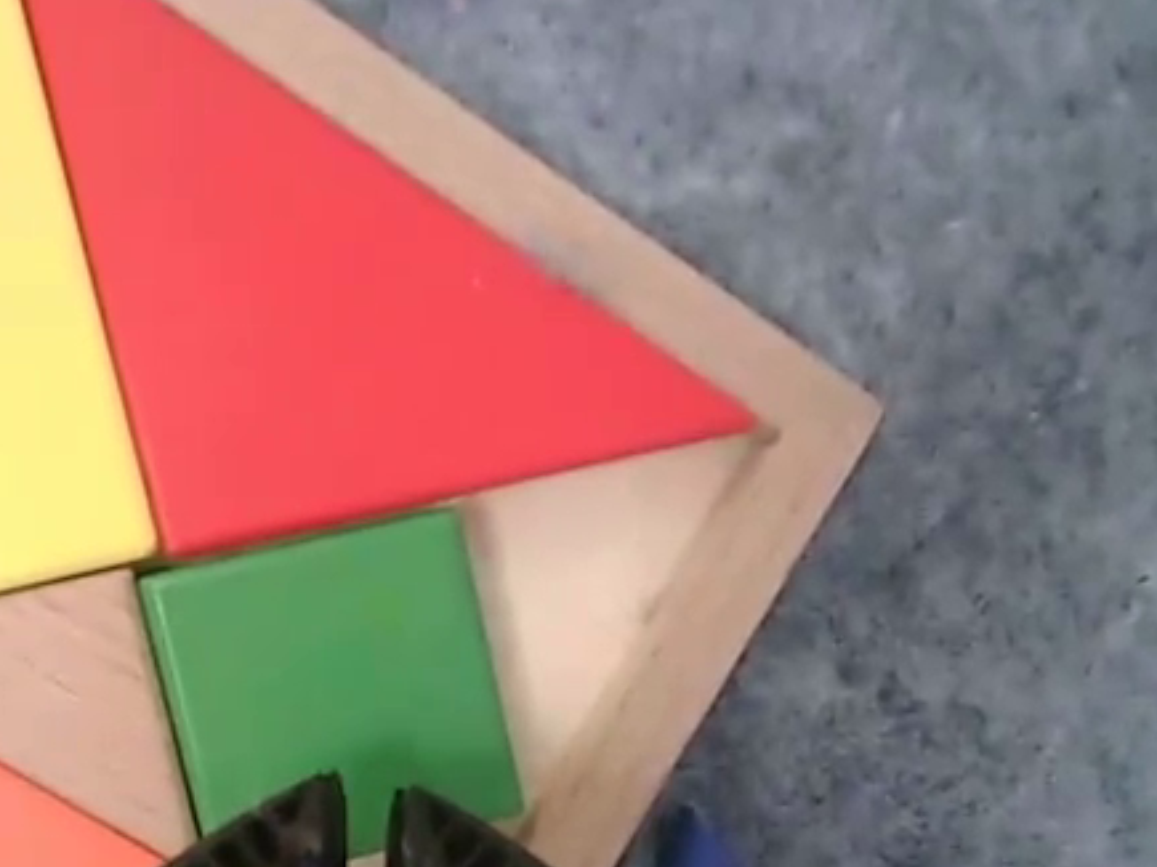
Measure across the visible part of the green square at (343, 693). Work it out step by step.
Physical size ≈ 3.5 cm
Opposite edges: (174, 732), (491, 660)
Apparent size = sqrt((491 - 174)^2 + (732 - 660)^2) = 325 px
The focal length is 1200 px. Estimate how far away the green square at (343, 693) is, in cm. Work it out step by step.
Depth = focal length * physical size / apparent size = 1200 * 3.5 / 325 = 12.9 cm
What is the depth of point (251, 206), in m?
0.127
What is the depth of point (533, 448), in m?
0.132
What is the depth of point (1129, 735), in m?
0.159
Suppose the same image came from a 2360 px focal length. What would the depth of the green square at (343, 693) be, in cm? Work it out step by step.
Depth = focal length * physical size / apparent size = 2360 * 3.5 / 325 = 25.4 cm
